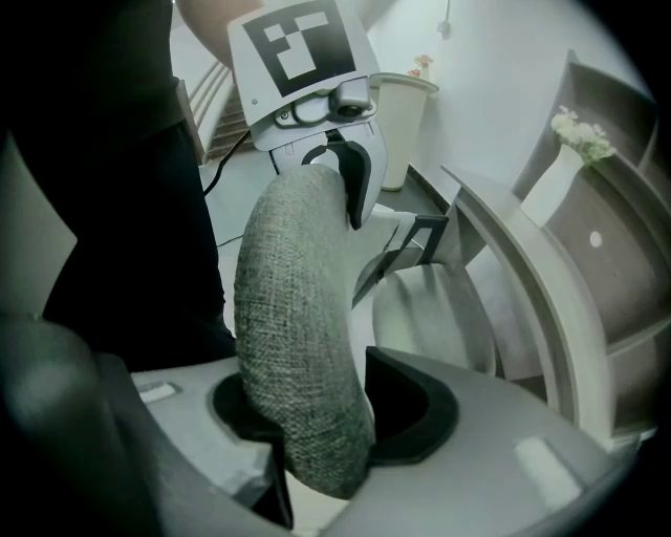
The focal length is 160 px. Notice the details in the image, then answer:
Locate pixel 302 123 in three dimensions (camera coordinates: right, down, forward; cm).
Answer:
(-2.9, -12.4, 10.6)

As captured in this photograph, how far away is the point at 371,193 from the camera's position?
0.519ft

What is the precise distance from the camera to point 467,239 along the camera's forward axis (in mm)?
537

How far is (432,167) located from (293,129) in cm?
137.5

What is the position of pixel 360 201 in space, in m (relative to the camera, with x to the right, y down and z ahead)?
(0.026, -0.070, 0.161)

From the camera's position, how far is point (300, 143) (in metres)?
0.117

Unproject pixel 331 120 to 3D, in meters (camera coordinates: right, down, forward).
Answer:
(-0.004, -0.129, 0.109)

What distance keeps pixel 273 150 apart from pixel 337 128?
0.060 m

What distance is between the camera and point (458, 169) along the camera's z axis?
371mm

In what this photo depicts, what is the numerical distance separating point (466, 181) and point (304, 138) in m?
0.441

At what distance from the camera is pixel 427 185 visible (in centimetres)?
107.5

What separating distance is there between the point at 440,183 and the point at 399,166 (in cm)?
33.1

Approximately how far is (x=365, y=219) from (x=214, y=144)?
114.58 inches

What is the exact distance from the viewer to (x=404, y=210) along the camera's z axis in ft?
3.115

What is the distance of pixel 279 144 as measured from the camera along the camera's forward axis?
11.3 centimetres

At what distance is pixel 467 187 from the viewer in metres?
0.309

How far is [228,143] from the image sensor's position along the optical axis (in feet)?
5.438
